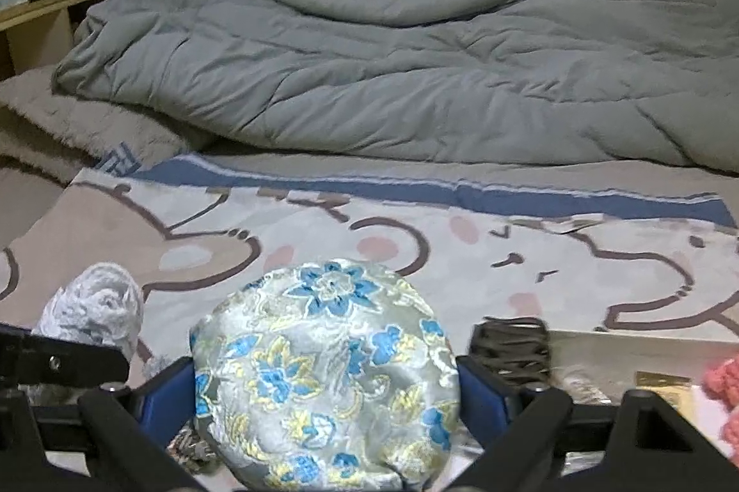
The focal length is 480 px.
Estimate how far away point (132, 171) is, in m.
0.706
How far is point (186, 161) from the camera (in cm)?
68.3
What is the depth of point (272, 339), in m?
0.123
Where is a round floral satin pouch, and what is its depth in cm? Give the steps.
Position in the image: (327, 383)
Edges: (195, 377), (456, 373)
Span in pixels = sqrt((456 - 195)^2 + (377 - 373)^2) = 261 px
Real span: about 6.8 cm
Distance from the camera = focal length * real span / span in pixels = 480 * 6.8 / 261 = 12.5 cm
